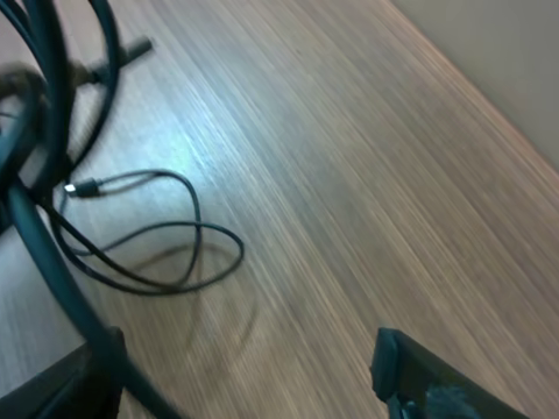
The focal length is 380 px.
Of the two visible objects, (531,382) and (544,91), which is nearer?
(531,382)

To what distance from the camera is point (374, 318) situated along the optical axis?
0.870ft

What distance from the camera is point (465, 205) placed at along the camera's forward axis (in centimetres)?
31.5

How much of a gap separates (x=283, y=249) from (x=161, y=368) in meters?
0.115

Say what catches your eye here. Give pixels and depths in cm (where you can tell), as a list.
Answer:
- plug (87, 189): 28.2 cm
- thick wire (34, 227)

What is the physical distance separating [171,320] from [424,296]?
0.178m

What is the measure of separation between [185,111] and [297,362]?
223mm

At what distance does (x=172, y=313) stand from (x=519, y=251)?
0.869 feet

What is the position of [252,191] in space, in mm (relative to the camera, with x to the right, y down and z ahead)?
(-22, -14, 299)

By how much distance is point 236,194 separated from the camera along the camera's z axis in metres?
0.296

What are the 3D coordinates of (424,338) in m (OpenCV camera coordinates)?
(0.098, 0.088, 0.263)

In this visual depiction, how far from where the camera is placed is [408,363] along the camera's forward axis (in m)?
0.081

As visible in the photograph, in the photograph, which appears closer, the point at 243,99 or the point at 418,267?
the point at 418,267

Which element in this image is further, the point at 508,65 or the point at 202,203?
the point at 508,65

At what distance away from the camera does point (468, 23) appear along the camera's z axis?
36.1cm

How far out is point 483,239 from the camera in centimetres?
30.3

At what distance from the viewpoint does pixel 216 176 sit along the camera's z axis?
30.1cm

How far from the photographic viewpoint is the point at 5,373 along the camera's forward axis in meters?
0.221
